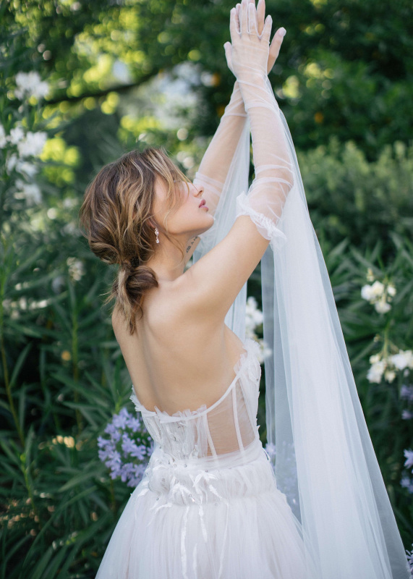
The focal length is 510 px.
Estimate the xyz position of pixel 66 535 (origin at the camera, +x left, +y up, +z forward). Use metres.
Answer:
(0.60, -1.05, 2.16)

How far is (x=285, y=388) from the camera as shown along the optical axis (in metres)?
1.55

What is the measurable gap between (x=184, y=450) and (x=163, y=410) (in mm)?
123

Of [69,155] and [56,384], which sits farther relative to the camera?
[69,155]

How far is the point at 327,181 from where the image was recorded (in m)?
3.78

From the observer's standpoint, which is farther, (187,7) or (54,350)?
(187,7)

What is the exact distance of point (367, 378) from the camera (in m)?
2.45

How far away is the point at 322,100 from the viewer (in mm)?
4551

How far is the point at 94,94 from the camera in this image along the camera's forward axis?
648 centimetres

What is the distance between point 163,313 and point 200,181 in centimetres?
68

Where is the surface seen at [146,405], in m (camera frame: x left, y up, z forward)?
(0.18, -0.34, 1.49)

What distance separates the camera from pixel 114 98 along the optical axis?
9125 mm

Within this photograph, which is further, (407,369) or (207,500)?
(407,369)

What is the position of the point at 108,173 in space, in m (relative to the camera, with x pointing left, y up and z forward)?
(0.28, 0.33, 1.42)

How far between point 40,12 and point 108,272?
2.04 m

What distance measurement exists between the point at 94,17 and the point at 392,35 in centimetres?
273

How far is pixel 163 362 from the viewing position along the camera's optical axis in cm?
130

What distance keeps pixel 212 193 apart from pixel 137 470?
1.09 m

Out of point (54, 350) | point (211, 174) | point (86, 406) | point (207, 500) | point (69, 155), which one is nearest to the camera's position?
point (207, 500)

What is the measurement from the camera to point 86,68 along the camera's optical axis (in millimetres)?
5301

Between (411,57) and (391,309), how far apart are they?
3.46 meters

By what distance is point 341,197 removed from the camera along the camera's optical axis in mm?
3738

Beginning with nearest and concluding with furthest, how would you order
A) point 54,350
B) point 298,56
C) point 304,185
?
point 54,350 < point 304,185 < point 298,56
